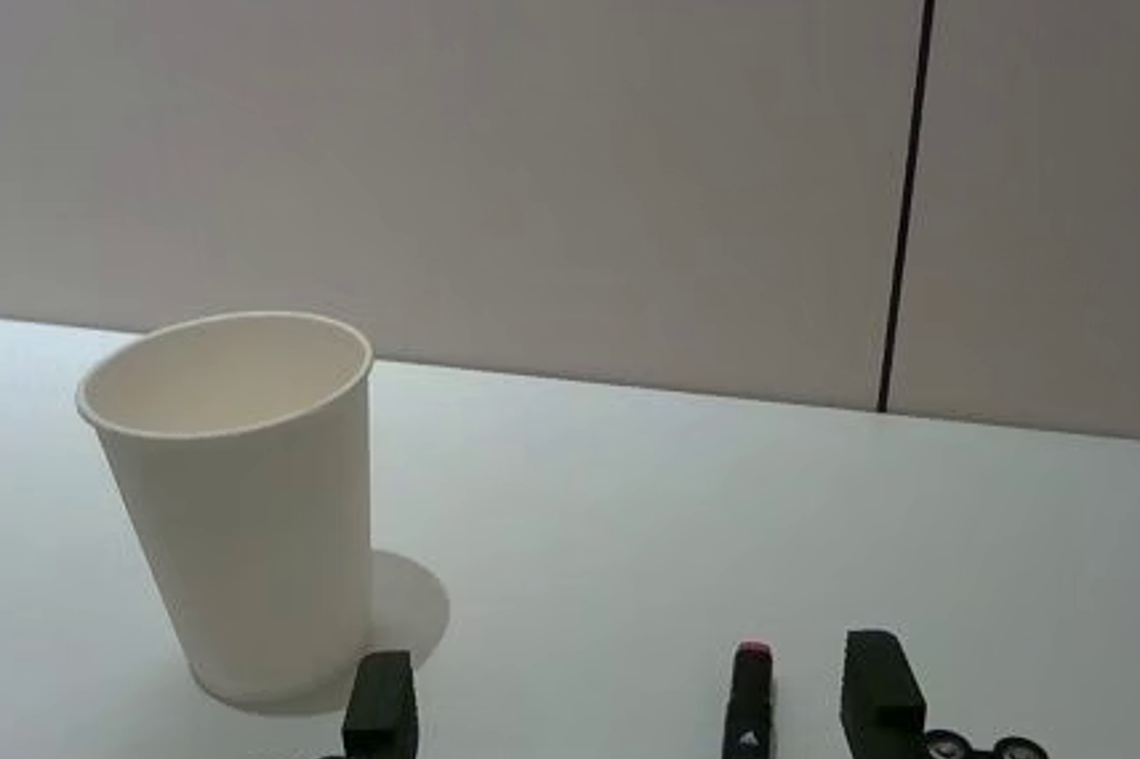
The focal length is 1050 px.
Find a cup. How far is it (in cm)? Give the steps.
Position in the image: (257, 597)
Edge pixels: (225, 315), (225, 699)
Span in pixels = 699 − 315 = 384 px
Physical span ≈ 12.9 cm
Distance = focal length × physical span ÷ span in pixels = 1050 × 12.9 ÷ 384 = 35.3 cm
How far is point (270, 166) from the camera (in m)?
0.549
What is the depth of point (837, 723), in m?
0.343
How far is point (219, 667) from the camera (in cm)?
34.4
